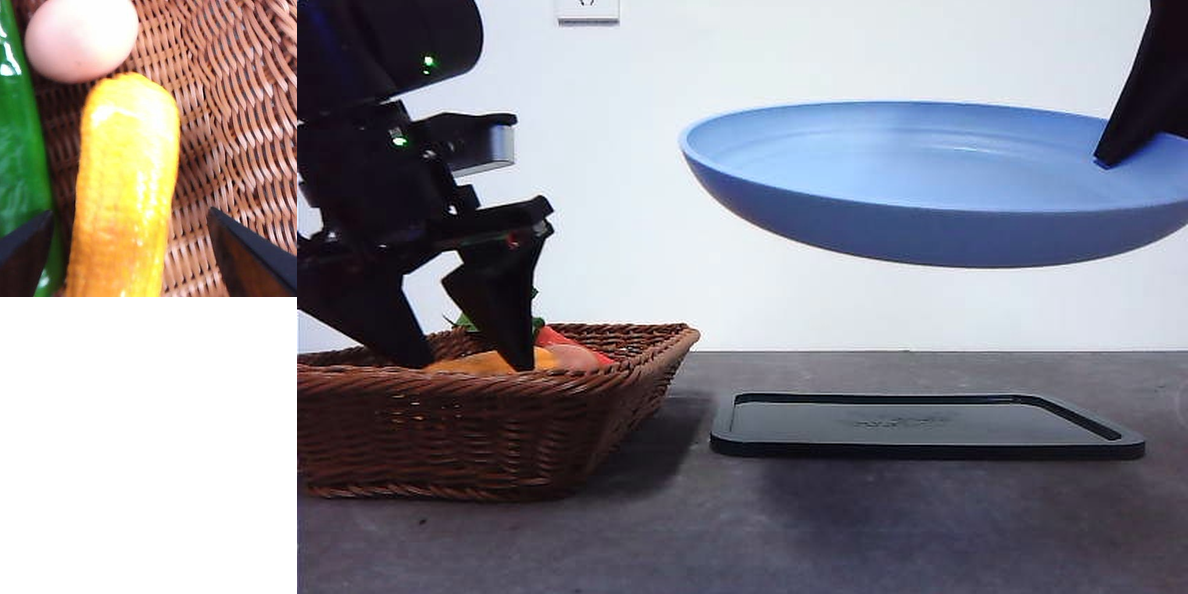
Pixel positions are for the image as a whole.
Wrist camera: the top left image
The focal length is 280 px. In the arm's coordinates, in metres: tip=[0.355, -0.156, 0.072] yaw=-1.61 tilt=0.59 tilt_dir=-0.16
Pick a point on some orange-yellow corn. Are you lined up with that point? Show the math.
Orange-yellow corn: at (127, 186)
Spot straight below the gripper: (133, 216)
Error right in the picture ~ -0.004 m
Error up in the picture ~ 0.013 m
Picture right, in the arm's axes = (cos(yaw), sin(yaw)) = (cos(-1.61), sin(-1.61)) = (-0.039, -0.999)
Picture up, in the arm's axes = (-sin(yaw), cos(yaw)) = (0.999, -0.039)
Move = error right * picture right + error up * picture up = -0.004 * (-0.039, -0.999) + 0.013 * (0.999, -0.039) = (0.013, 0.003) m
New position = tip + move = (0.355, -0.156) + (0.013, 0.003) = (0.368, -0.153) m
Length of the move = sqrt(0.013**2 + 0.003**2) = 0.013 m
Lined up (within 0.02 m)? 0.013 < 0.02, so yes
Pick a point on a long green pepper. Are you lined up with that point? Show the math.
Long green pepper: at (12, 137)
Spot straight below the gripper: (133, 216)
Error right in the picture ~ -0.057 m
Error up in the picture ~ 0.037 m
Picture right, in the arm's axes = (cos(yaw), sin(yaw)) = (cos(-1.61), sin(-1.61)) = (-0.039, -0.999)
Picture up, in the arm's axes = (-sin(yaw), cos(yaw)) = (0.999, -0.039)
Move = error right * picture right + error up * picture up = -0.057 * (-0.039, -0.999) + 0.037 * (0.999, -0.039) = (0.039, 0.056) m
New position = tip + move = (0.355, -0.156) + (0.039, 0.056) = (0.394, -0.100) m
Length of the move = sqrt(0.039**2 + 0.056**2) = 0.068 m
Lined up (within 0.02 m)? 0.068 >= 0.02, so no
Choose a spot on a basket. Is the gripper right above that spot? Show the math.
Basket: at (250, 123)
Spot straight below the gripper: (133, 216)
Error right in the picture ~ 0.068 m
Error up in the picture ~ 0.051 m
Picture right, in the arm's axes = (cos(yaw), sin(yaw)) = (cos(-1.61), sin(-1.61)) = (-0.039, -0.999)
Picture up, in the arm's axes = (-sin(yaw), cos(yaw)) = (0.999, -0.039)
Move = error right * picture right + error up * picture up = 0.068 * (-0.039, -0.999) + 0.051 * (0.999, -0.039) = (0.048, -0.070) m
New position = tip + move = (0.355, -0.156) + (0.048, -0.070) = (0.403, -0.226) m
Length of the move = sqrt(0.048**2 + (-0.070)**2) = 0.085 m
Lined up (within 0.02 m)? 0.085 >= 0.02, so no
